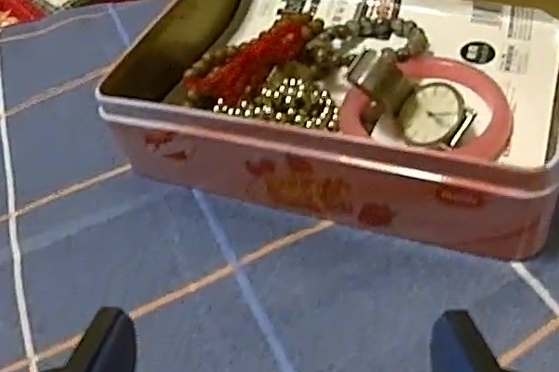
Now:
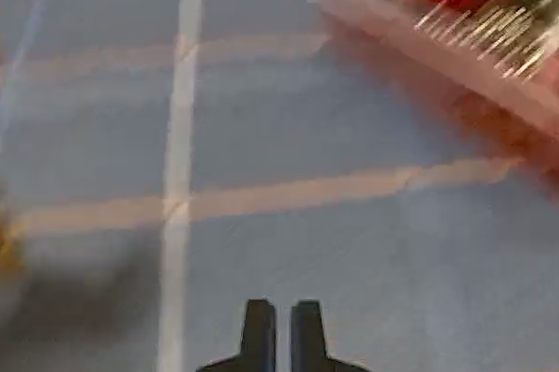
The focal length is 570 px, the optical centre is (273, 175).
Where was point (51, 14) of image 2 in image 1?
out of view
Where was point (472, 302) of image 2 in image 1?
[321, 362]
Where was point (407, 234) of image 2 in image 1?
[242, 320]
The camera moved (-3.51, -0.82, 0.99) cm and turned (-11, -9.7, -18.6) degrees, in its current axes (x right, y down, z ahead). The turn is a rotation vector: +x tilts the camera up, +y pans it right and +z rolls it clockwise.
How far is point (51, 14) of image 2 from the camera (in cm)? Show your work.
Match in image 1: out of view, so can't triangulate
Depth ≈ 29.4 cm
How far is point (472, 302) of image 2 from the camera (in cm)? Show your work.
Match in image 1: (321, 362)
Lens distortion: too large to triangulate
Depth ≈ 18.1 cm
